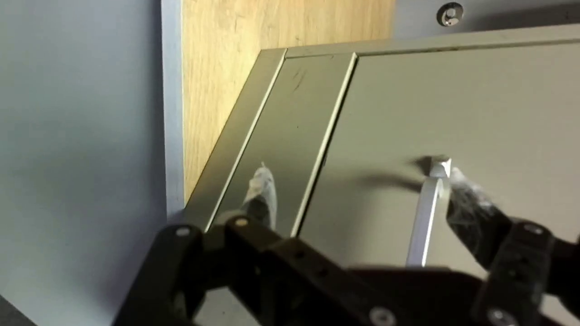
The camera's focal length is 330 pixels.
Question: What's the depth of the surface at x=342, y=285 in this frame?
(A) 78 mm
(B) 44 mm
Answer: (A)

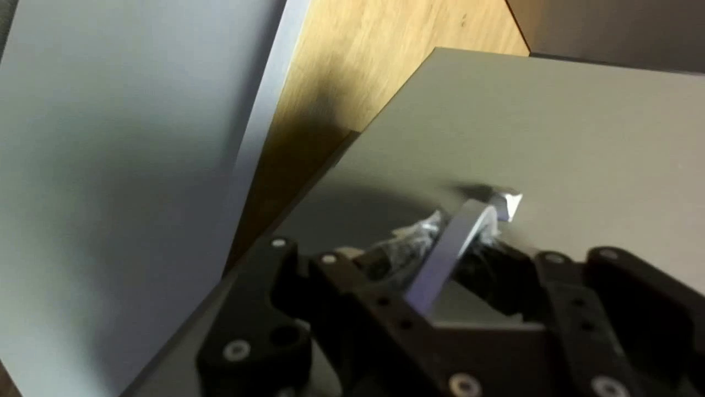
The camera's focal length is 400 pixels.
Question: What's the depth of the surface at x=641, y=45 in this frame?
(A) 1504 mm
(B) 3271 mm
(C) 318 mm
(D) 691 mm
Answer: (D)

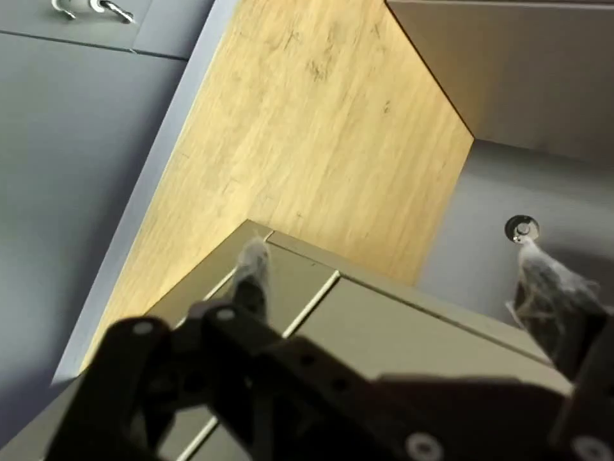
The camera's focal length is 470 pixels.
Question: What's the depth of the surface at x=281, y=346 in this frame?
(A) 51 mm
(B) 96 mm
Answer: (B)

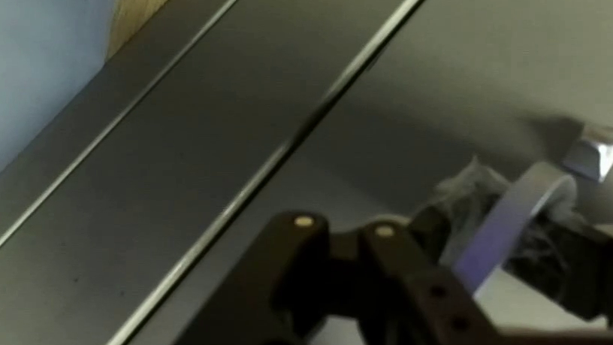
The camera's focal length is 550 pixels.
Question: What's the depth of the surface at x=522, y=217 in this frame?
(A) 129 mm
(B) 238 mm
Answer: (A)

